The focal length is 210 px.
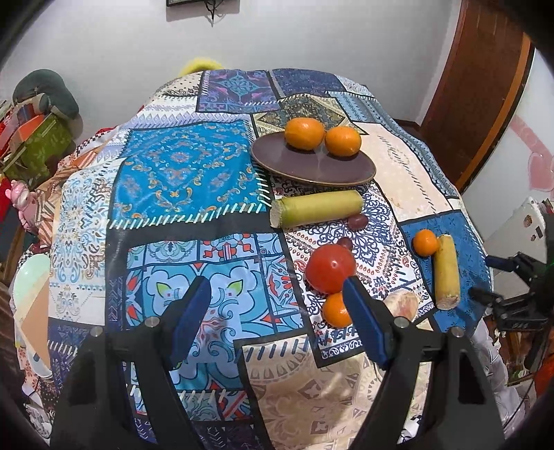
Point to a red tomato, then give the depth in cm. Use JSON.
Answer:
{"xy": [330, 268], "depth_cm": 18.3}

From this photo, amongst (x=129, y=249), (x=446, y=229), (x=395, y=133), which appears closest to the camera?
(x=129, y=249)

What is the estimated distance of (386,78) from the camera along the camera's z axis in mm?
1312

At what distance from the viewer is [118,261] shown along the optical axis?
200mm

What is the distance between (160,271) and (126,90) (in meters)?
1.37

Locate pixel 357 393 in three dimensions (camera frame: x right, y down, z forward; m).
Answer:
(0.070, 0.150, 0.132)

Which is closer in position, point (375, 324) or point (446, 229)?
point (375, 324)

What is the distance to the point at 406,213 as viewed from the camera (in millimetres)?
285

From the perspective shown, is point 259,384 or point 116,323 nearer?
point 259,384

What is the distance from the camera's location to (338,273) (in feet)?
0.60

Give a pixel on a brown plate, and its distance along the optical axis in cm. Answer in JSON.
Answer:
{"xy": [311, 167], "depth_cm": 31.6}

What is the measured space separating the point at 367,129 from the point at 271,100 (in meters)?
0.25

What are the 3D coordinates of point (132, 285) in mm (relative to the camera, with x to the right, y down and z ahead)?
(-161, 68, 187)

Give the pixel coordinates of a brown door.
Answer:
(481, 89)

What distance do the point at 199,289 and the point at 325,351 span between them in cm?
13.3

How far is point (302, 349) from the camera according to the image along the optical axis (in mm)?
164

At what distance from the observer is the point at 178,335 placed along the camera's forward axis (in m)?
0.07

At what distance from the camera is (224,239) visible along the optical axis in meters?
0.23

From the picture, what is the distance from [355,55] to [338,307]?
65.91 inches

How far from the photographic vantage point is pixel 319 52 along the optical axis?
1.06 meters
